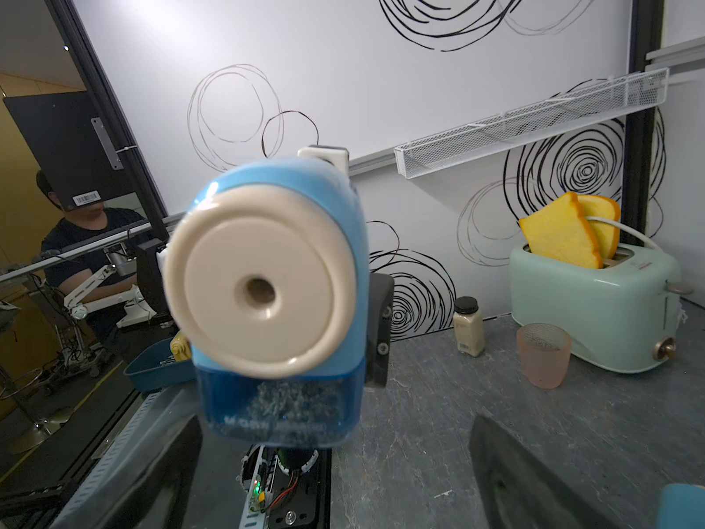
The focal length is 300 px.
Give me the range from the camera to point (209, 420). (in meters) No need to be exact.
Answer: Around 0.09 metres.
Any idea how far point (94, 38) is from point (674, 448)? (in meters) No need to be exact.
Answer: Around 1.10 metres.
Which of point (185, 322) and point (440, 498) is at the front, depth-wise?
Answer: Point (185, 322).
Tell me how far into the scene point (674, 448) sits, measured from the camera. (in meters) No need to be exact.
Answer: Around 0.39 metres.
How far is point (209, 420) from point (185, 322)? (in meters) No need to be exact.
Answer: Around 0.04 metres.
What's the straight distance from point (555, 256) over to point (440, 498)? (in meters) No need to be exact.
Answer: Around 0.42 metres.
